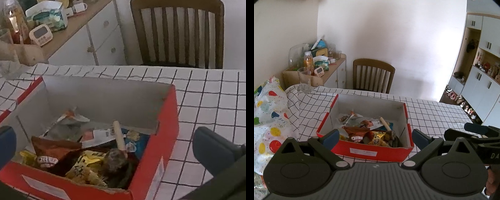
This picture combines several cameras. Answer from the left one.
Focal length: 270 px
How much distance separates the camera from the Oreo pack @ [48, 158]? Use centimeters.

39.9 cm

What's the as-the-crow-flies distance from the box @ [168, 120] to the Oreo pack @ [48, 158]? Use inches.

7.5 in

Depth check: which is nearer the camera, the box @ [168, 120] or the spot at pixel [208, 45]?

the box @ [168, 120]

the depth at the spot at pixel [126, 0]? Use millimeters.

1224 mm

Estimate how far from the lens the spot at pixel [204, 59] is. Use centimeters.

116.7 cm

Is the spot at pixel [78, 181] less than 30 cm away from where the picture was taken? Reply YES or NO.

NO

